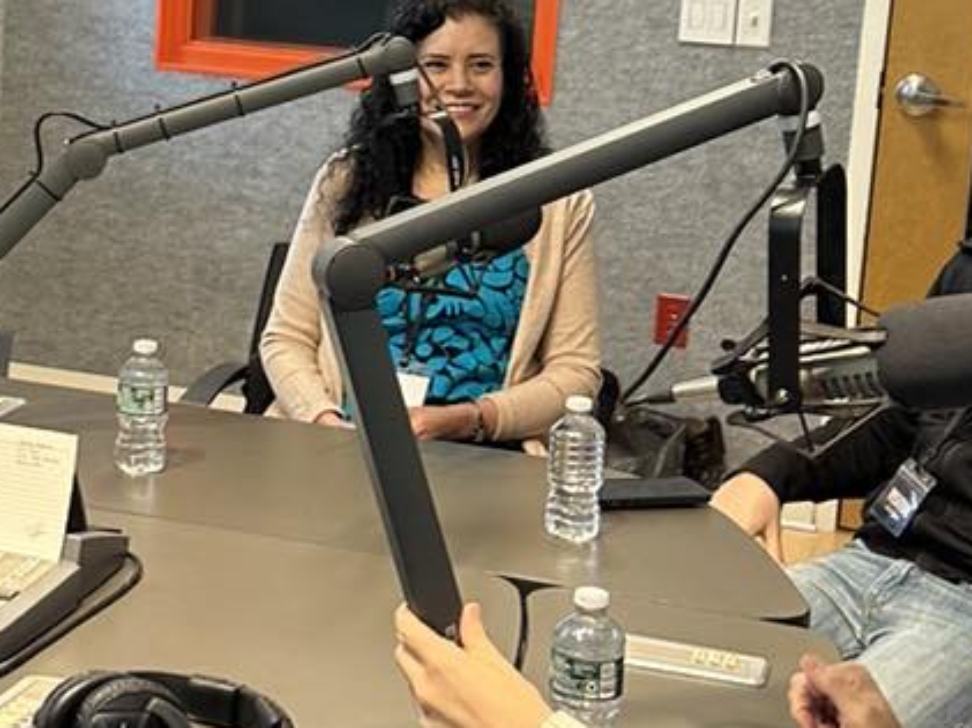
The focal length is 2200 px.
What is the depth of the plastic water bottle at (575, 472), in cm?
222.7
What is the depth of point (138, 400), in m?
2.432
